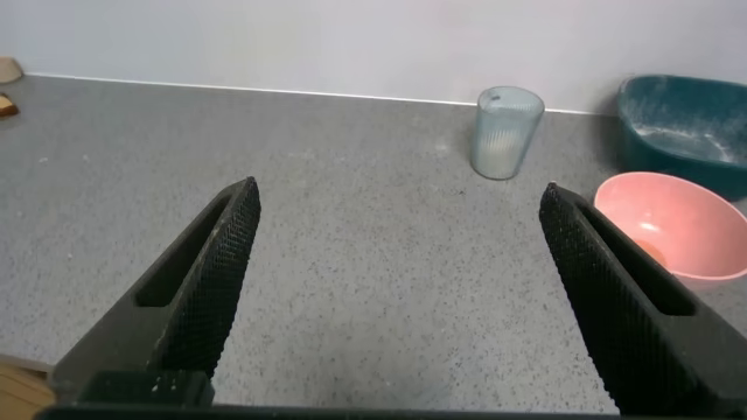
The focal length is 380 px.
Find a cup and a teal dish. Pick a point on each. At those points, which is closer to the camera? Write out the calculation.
Cup: pixel (507, 132), depth ≈ 49.0 cm
Teal dish: pixel (689, 117), depth ≈ 57.6 cm
Compare the depths: 49.0 < 57.6
Closer: cup
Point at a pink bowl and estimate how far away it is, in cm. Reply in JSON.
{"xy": [676, 224], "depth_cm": 43.4}
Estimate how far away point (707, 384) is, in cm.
6.2
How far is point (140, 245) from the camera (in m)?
0.492
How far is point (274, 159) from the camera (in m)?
0.606
